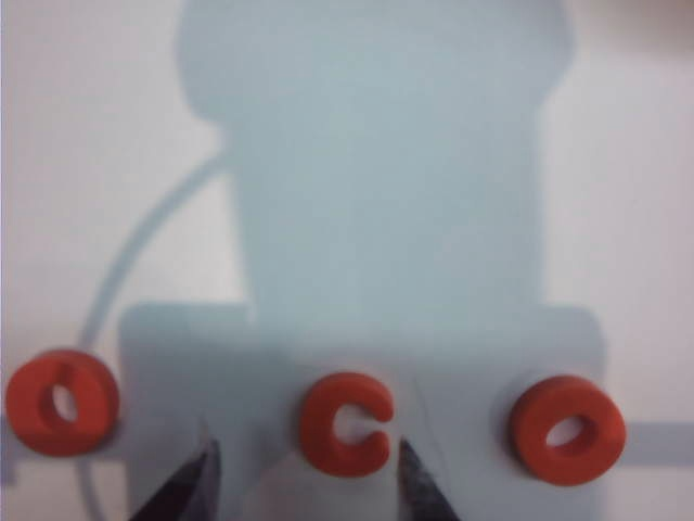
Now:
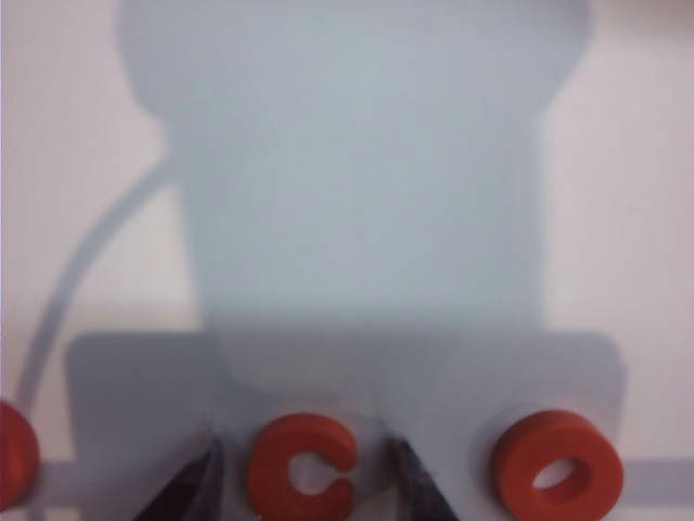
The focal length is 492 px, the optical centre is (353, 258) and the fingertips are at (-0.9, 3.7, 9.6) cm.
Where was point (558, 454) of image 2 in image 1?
[568, 413]
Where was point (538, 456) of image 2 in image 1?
[550, 415]
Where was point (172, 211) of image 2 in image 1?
[225, 195]
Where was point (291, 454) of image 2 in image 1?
[336, 407]
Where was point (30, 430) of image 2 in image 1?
[110, 377]
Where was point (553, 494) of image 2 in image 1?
[565, 448]
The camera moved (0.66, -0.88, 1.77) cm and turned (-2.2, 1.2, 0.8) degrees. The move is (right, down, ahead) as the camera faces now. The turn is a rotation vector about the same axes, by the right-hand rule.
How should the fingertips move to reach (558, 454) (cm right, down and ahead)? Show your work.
Same point in image 1: (568, 413)
Lens distortion: small
Without the rotation = (568, 413) rotated by (2.2, -1.2, -0.8) degrees = (556, 388)
Parallax in y = 388 - 454 = -66 px
Pixels from centre = 388 - 258 = 130 px
Depth = (focal length * move down - pixels from centre * move ahead) / parallax = (492 * (-0.88) - 130 * 1.77) / (-66) = (-432.96 - 230.1) / (-66) = -663.06 / (-66) = 10.0 cm
Right of the camera = (x - centre x) * depth / focal length = (558 - 353) * 10.0 / 492 = 4.2 cm
Down from the camera = (y - centre y) * depth / focal length = (454 - 258) * 10.0 / 492 = 4.0 cm
Offset = (right, down, depth) - fingertips = (4.2, 4.0, 10.0) - (-0.9, 3.7, 9.6) = (5.1, 0.3, 0.4) cm
Would closing now pinch that exact spot? no
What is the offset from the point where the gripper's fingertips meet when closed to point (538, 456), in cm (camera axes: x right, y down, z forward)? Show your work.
Same point in image 1: (550, 415)
Lens distortion: small
Without the rotation = (550, 415) rotated by (2.2, -1.2, -0.8) degrees = (538, 391)
Parallax in y = 391 - 456 = -65 px
Pixels from centre = 391 - 258 = 133 px
Depth = (focal length * move down - pixels from centre * move ahead) / parallax = (492 * (-0.88) - 133 * 1.77) / (-65) = (-432.96 - 235.41) / (-65) = -668.37 / (-65) = 10.3 cm
Right of the camera = (x - centre x) * depth / focal length = (538 - 353) * 10.3 / 492 = 3.9 cm
Down from the camera = (y - centre y) * depth / focal length = (456 - 258) * 10.3 / 492 = 4.1 cm
Offset = (right, down, depth) - fingertips = (3.9, 4.1, 10.3) - (-0.9, 3.7, 9.6) = (4.8, 0.4, 0.7) cm
Would closing now pinch that exact spot? maybe
